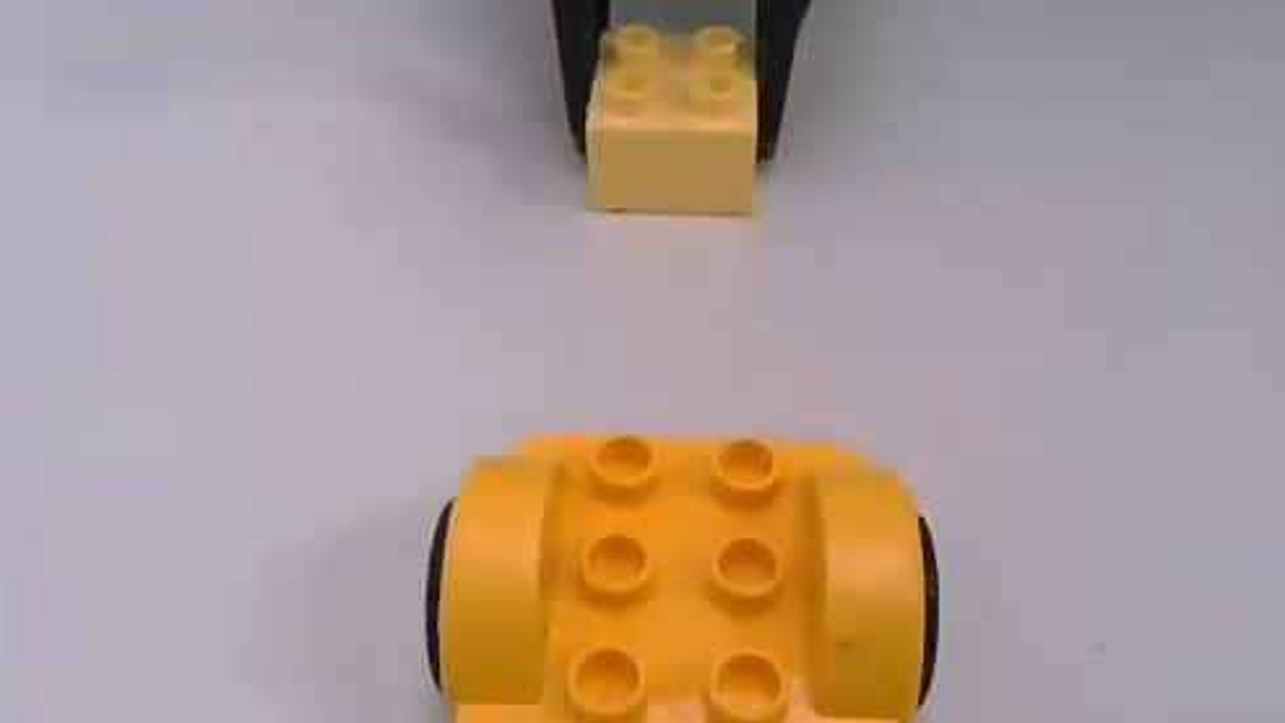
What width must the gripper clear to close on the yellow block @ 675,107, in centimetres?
That'd be about 3.1cm.

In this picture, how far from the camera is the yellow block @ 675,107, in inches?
Close to 7.6in.

